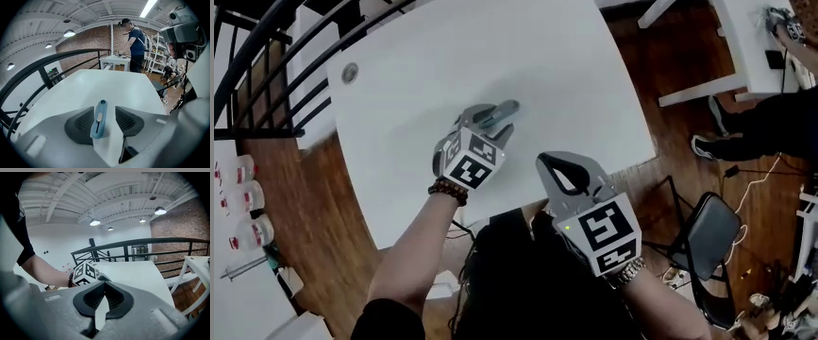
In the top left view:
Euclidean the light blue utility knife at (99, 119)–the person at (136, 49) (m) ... 1.157
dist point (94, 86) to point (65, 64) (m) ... 6.081
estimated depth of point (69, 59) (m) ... 3.730
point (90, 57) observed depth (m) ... 3.170
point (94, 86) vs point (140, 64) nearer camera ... point (94, 86)
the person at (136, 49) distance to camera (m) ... 0.754
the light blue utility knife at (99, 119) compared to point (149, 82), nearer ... light blue utility knife at (99, 119)
